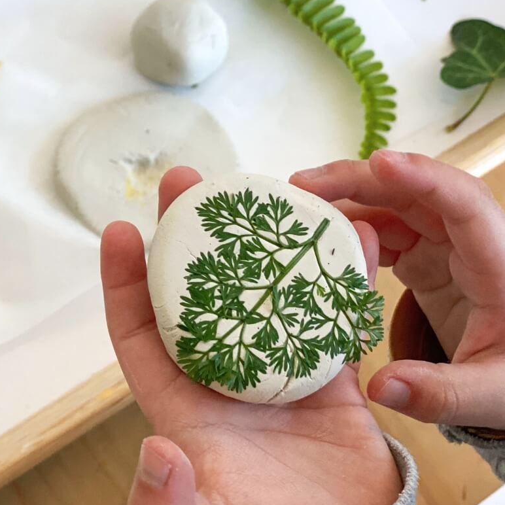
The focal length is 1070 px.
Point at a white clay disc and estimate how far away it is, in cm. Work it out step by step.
Location: (197, 241)
Edges: (182, 195), (334, 375)
Size in the image = √((334 − 182)² + (375 − 195)²) = 236 px
Actual size ≈ 5.9 cm
Depth = focal length × actual size ÷ size in the image = 1070 × 5.9 ÷ 236 = 26.8 cm
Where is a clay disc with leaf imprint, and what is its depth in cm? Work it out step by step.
Location: (260, 288)
Edges: (169, 207), (343, 364)
Size in the image = √((343 − 169)² + (364 − 207)²) = 234 px
Actual size ≈ 5.6 cm
Depth = focal length × actual size ÷ size in the image = 1070 × 5.6 ÷ 234 = 25.6 cm
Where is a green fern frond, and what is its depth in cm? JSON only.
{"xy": [328, 29], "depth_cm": 38.7}
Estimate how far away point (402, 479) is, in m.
0.252
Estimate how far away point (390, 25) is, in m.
0.401
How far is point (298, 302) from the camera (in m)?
0.254
